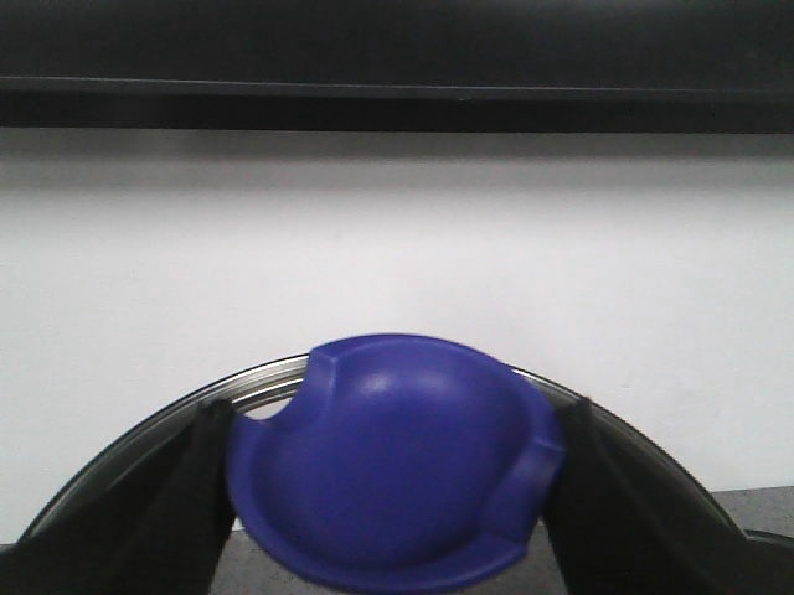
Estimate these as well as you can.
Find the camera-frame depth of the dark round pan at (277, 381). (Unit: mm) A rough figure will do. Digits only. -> 178
